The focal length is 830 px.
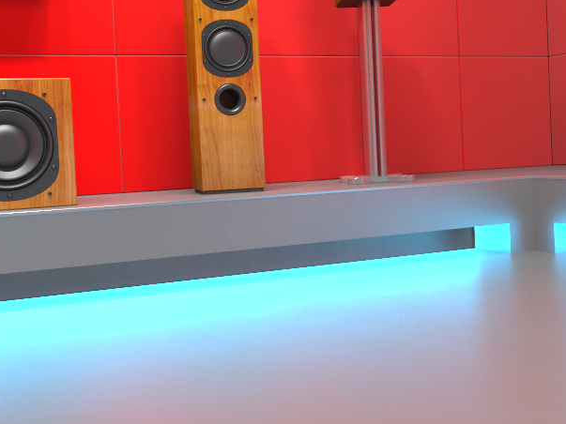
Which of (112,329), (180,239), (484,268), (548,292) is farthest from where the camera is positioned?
(484,268)

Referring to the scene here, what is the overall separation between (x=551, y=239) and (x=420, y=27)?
3.97 ft

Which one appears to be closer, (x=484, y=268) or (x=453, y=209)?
(x=484, y=268)

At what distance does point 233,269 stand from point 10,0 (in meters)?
1.22

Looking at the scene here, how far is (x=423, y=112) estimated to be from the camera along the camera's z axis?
3535mm

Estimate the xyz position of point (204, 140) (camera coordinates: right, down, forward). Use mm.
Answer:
(-247, -226, 2610)

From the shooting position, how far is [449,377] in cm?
135

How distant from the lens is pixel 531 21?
3.75 meters

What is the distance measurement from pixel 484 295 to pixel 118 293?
1.00 meters

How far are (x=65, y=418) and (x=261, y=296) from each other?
0.98 m

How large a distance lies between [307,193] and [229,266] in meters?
0.35

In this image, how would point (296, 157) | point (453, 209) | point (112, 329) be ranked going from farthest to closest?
point (296, 157) → point (453, 209) → point (112, 329)

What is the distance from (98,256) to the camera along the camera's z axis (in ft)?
7.27

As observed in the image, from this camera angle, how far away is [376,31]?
2.84m

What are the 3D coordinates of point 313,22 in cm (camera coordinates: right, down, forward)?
(12, -76, 331)

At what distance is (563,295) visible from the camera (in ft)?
6.52

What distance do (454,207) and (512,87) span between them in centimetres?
128

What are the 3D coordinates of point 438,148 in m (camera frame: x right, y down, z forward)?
(0.67, -0.27, 3.58)

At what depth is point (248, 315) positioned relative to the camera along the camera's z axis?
1938mm

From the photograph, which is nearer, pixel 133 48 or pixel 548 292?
pixel 548 292

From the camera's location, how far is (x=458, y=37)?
3.59 m

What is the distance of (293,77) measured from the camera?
10.8 ft

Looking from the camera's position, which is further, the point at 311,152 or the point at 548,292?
the point at 311,152
